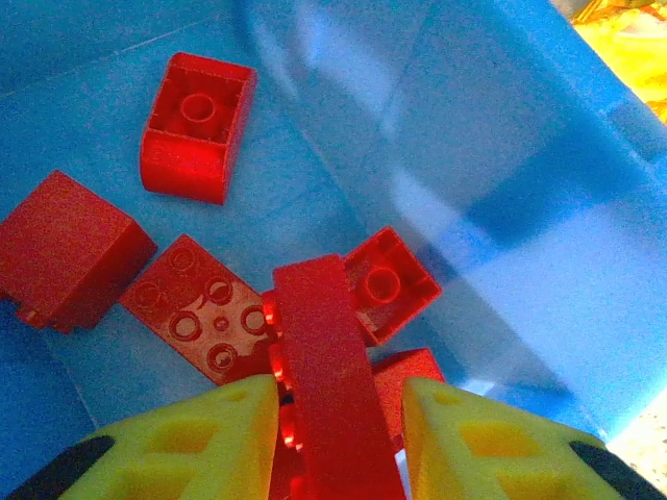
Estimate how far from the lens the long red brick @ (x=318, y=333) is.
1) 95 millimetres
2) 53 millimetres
1
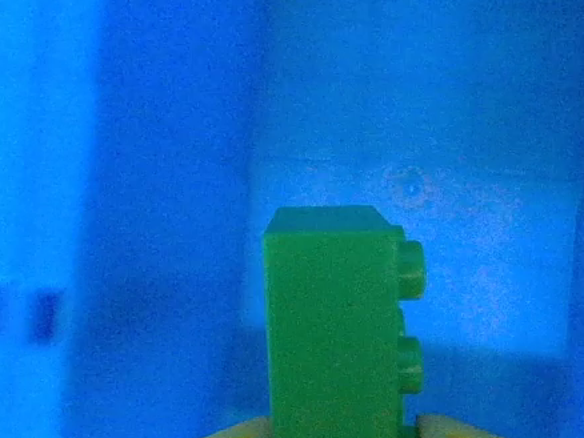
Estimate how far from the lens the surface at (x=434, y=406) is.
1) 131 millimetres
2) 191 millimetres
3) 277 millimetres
2
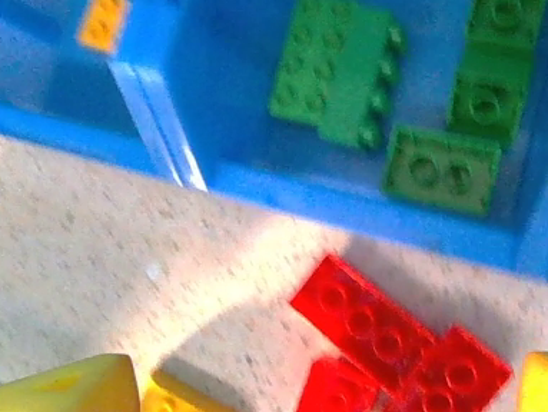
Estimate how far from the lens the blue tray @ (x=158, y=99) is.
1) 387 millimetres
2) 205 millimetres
2
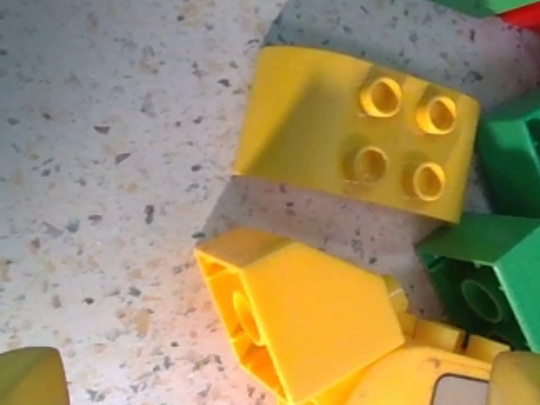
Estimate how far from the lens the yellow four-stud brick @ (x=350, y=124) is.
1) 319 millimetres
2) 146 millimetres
2
